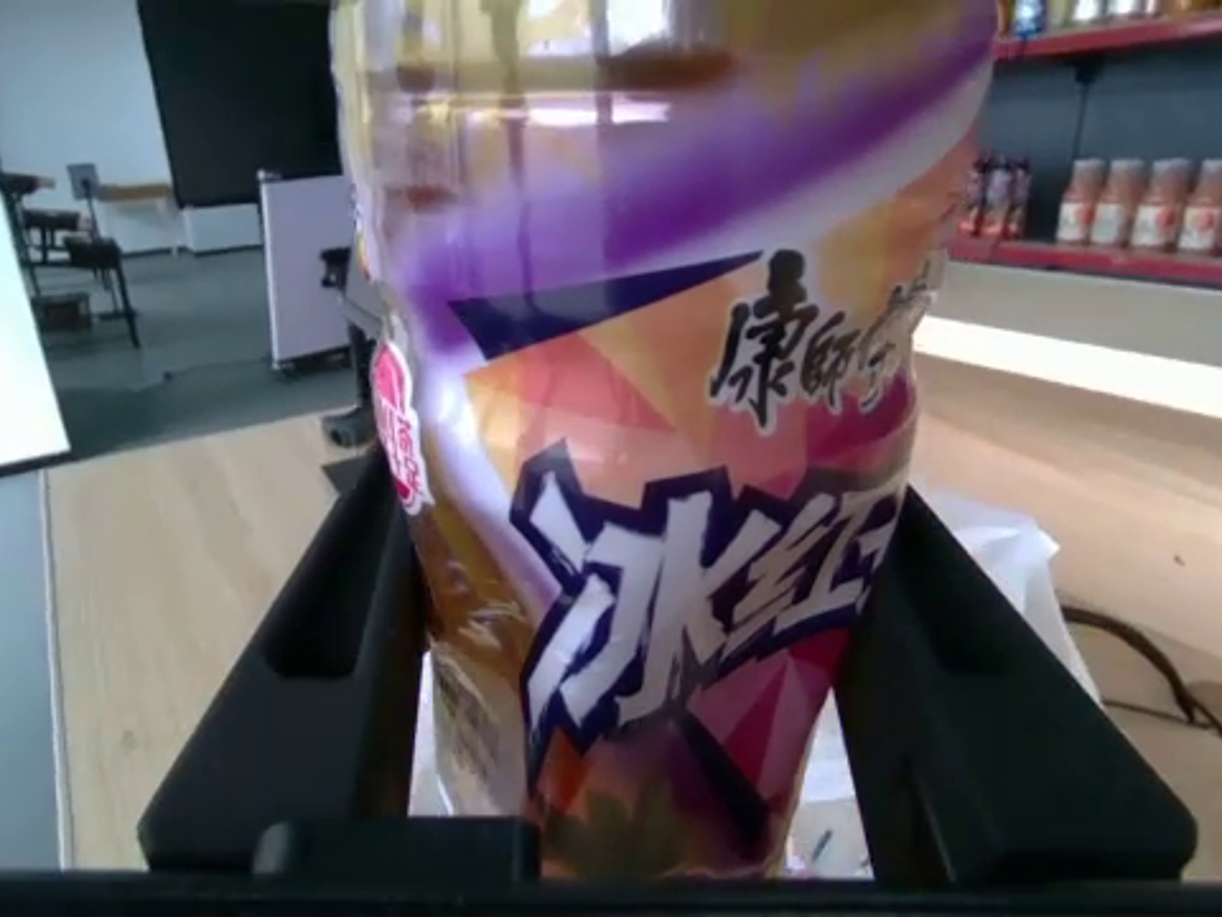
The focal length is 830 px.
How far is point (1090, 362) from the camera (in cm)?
34.2
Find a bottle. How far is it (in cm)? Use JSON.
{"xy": [1207, 215], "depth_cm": 145.5}
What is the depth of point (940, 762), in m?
0.073
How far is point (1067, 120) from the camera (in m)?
1.749
